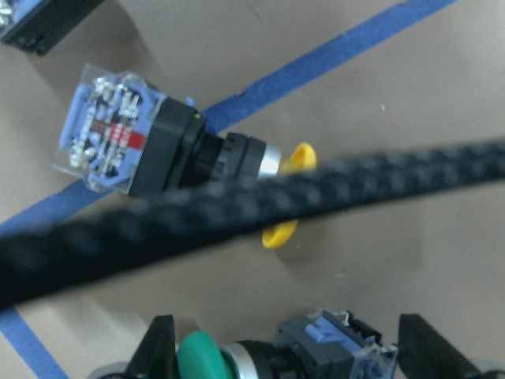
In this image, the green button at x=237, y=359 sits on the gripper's left.
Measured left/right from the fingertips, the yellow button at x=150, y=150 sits 1.7 inches left.
